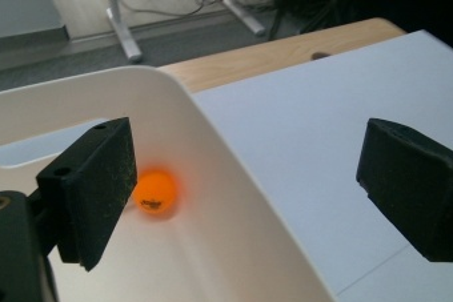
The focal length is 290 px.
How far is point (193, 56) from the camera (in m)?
1.635
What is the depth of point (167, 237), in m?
0.275
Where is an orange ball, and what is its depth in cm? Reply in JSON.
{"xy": [155, 189], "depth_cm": 27.8}
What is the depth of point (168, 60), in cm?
158.4
